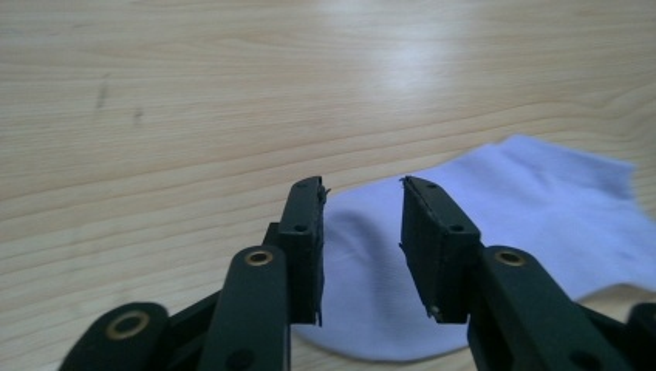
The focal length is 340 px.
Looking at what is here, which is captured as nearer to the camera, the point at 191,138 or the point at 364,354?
the point at 364,354

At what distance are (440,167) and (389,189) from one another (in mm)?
32

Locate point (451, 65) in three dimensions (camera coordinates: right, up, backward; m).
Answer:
(0.085, 0.084, -0.233)

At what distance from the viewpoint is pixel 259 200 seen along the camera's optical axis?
161 mm

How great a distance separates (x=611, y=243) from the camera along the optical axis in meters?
0.157

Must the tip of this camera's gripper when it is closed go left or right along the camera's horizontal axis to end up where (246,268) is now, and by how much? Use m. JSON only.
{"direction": "left", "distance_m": 0.026}

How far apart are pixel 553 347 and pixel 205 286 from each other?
0.401 feet

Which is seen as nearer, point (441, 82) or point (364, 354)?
point (364, 354)

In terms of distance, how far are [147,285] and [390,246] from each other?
0.331 ft

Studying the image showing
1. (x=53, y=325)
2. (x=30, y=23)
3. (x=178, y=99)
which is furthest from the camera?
(x=30, y=23)

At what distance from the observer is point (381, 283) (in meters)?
0.136

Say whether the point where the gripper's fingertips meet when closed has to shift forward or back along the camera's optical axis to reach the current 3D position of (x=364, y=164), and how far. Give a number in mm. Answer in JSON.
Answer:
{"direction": "forward", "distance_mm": 64}

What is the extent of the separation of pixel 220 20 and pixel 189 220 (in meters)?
0.162

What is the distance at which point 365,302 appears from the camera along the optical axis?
0.436 ft

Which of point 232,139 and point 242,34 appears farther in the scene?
point 242,34

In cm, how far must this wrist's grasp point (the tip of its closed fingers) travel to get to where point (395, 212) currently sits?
4.8

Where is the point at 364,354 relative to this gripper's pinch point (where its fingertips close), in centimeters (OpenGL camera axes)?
(0.4, -5.6, -1.1)

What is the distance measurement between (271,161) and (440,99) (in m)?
0.115

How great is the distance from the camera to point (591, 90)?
0.231m

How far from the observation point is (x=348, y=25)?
0.820ft

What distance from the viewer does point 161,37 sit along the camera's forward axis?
22.4 centimetres

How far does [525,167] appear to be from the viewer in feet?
0.571

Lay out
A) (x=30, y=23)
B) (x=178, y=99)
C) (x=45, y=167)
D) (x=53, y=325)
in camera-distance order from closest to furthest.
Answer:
(x=53, y=325)
(x=45, y=167)
(x=178, y=99)
(x=30, y=23)

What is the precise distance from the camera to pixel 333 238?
0.146m

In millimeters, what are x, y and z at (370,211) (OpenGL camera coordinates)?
(19, -12, -154)

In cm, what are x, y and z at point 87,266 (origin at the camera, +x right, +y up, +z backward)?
(-9.9, -3.3, -13.7)

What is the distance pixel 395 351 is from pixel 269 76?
168 millimetres
